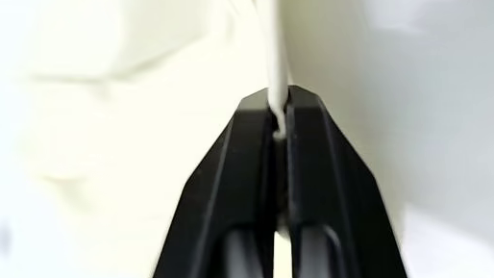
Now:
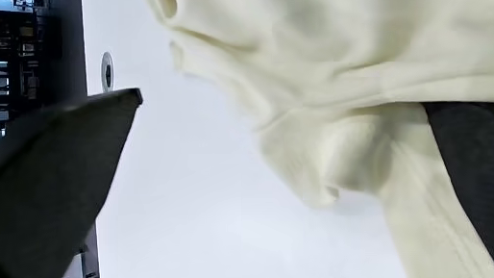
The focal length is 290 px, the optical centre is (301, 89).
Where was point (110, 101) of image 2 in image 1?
moved
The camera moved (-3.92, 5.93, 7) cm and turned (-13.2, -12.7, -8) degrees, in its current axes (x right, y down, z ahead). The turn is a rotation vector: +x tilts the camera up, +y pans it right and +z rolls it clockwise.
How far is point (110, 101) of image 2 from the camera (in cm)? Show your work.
In image 1: it moved, so can't triangulate
Depth by eye ≈ 8.3 cm
